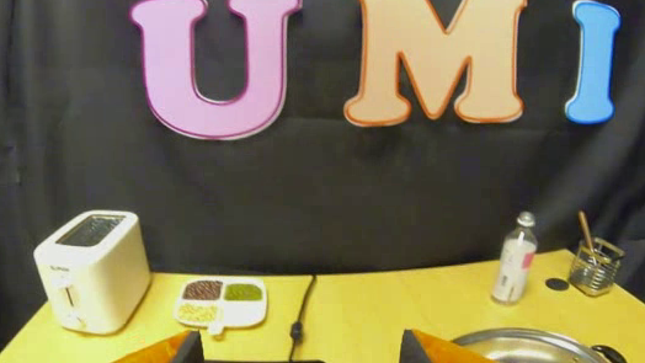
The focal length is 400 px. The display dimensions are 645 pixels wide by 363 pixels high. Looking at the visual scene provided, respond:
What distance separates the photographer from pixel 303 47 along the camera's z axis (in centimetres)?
62.0

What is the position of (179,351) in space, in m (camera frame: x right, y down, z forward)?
(-0.051, 0.071, 0.125)

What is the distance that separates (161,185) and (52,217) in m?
0.277

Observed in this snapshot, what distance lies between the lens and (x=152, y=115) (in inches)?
25.85

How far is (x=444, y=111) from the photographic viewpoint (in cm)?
67.5

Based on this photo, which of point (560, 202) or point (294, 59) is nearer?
point (294, 59)

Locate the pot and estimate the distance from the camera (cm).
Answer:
[537,353], 42.1 cm

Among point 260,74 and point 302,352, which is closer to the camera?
point 302,352

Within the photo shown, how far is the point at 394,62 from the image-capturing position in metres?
0.625

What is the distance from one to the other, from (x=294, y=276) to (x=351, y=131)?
0.344m

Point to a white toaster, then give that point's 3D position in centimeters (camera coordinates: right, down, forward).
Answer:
[88,270], at (-33.0, 14.8, 47.5)

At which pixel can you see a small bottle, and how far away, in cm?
[513, 257], 61.5 cm

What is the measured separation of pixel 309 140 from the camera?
26.65 inches

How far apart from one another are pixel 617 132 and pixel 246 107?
0.803 meters

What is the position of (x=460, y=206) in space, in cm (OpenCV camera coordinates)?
(27.8, 5.8, 75.4)

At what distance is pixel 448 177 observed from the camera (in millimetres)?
728

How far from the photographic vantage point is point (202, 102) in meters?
0.646

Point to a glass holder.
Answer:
(595, 267)

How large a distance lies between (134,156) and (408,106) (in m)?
0.512

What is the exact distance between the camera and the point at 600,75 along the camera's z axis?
2.141 ft

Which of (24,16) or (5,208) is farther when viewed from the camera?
(5,208)
